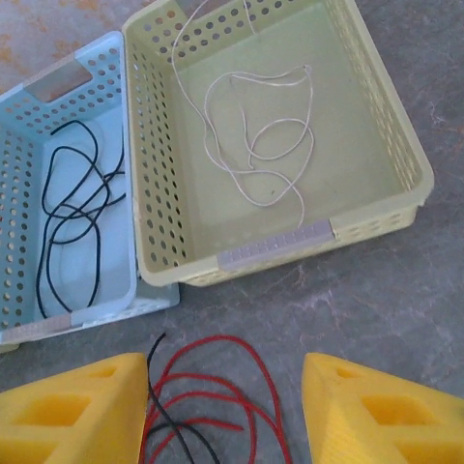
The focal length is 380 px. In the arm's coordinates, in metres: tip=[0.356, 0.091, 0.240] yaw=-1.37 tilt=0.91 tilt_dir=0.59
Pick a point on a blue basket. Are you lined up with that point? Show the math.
Blue basket: pixel (79, 87)
Going straight down, the gripper lands at: (354, 373)
Gap right in the image ≈ -0.265 m
Gap up in the image ≈ 0.315 m
Image right, in the arm's axes = (cos(yaw), sin(yaw)) = (cos(-1.37), sin(-1.37)) = (0.199, -0.980)
Image up, in the arm's axes = (-sin(yaw), cos(yaw)) = (0.980, 0.199)
Move = gap right · image right + gap up · image up = -0.265 · (0.199, -0.980) + 0.315 · (0.980, 0.199) = (0.256, 0.322) m
Goal = tip + move = (0.356, 0.091) + (0.256, 0.322) = (0.612, 0.413) m
Length of the move = √(0.256² + 0.322²) = 0.411 m
Lined up (within 0.02 m)? 0.411 ≥ 0.02, so no
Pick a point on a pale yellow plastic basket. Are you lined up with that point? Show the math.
Pale yellow plastic basket: pixel (202, 236)
Going straight down, the gripper lands at: (354, 373)
Gap right in the image ≈ -0.127 m
Gap up in the image ≈ 0.125 m
Image right, in the arm's axes = (cos(yaw), sin(yaw)) = (cos(-1.37), sin(-1.37)) = (0.199, -0.980)
Image up, in the arm's axes = (-sin(yaw), cos(yaw)) = (0.980, 0.199)
Move = gap right · image right + gap up · image up = -0.127 · (0.199, -0.980) + 0.125 · (0.980, 0.199) = (0.097, 0.149) m
Goal = tip + move = (0.356, 0.091) + (0.097, 0.149) = (0.453, 0.240) m
Length of the move = √(0.097² + 0.149²) = 0.178 m
Lined up (within 0.02 m)? 0.178 ≥ 0.02, so no
